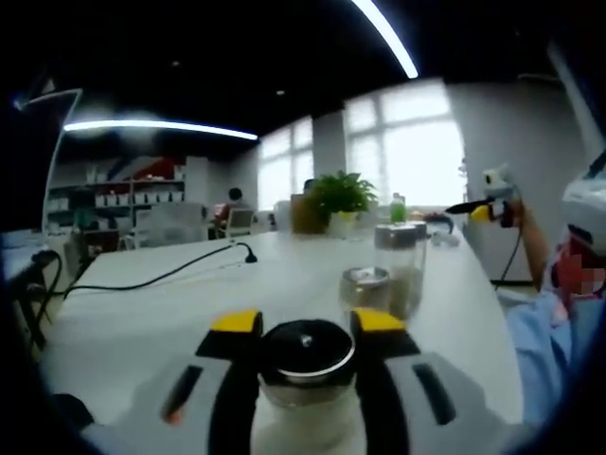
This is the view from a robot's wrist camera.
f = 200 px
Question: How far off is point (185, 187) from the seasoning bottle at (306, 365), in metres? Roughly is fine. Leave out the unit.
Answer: 5.24

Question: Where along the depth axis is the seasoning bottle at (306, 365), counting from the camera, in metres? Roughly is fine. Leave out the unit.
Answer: 0.07

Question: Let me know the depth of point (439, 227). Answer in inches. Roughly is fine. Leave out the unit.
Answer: 33

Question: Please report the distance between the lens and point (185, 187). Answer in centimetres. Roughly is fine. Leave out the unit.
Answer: 419

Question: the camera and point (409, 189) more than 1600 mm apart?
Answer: Yes

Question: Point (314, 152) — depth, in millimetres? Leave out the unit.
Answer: 3219

